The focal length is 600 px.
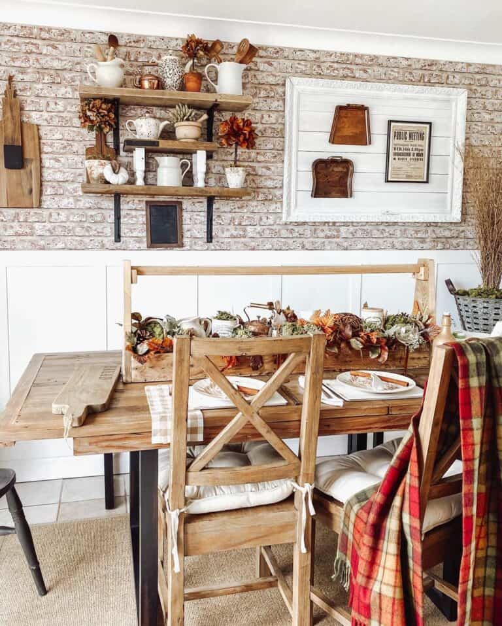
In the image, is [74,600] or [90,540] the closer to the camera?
[74,600]

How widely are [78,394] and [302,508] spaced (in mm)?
744

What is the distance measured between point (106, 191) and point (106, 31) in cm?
80

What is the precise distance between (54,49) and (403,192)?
6.54 ft

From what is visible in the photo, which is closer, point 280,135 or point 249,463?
point 249,463

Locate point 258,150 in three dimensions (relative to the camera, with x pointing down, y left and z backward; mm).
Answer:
(-876, -40, -3219)

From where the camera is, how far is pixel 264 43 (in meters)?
3.12

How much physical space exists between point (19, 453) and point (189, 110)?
1936 mm

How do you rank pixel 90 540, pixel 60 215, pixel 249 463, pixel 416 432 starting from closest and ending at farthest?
pixel 416 432 → pixel 249 463 → pixel 90 540 → pixel 60 215

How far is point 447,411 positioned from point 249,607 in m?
1.11

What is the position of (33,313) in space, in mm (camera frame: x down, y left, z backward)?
(3, 1097, -3018)

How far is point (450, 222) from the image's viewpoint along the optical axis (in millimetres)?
3514

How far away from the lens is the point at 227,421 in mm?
1698

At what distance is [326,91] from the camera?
3.24 m

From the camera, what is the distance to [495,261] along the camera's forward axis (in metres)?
3.26

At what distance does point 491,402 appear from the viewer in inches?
54.8

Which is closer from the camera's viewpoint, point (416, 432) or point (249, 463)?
point (416, 432)

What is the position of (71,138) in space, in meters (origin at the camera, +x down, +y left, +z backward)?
(-0.87, 0.89, -2.96)

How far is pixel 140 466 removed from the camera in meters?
1.70

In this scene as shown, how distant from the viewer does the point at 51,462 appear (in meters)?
3.12

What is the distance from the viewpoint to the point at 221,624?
1.97 metres

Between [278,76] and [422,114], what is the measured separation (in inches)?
34.1

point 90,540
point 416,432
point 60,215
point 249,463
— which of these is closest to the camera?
point 416,432
